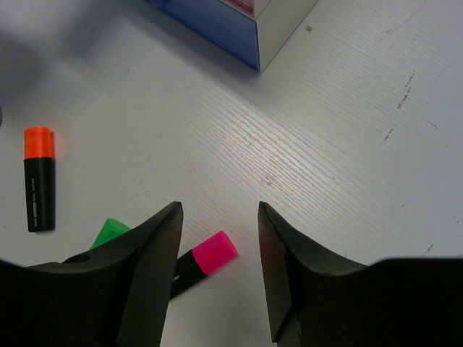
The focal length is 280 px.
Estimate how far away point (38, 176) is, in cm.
27.7
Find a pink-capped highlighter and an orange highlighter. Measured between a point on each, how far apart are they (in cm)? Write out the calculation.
Pink-capped highlighter: at (215, 252), depth ≈ 24.1 cm
Orange highlighter: at (39, 139), depth ≈ 28.2 cm
Offset across the image ≈ 20.8 cm
Depth offset = 28.2 − 24.1 = 4.1 cm
Total distance = √(offset across the image² + depth offset²) = √(20.8² + 4.1²) = 21.2 cm
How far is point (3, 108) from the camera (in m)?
0.310
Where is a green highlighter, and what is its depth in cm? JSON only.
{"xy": [113, 228], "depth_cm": 25.8}
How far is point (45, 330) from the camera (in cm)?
4.6
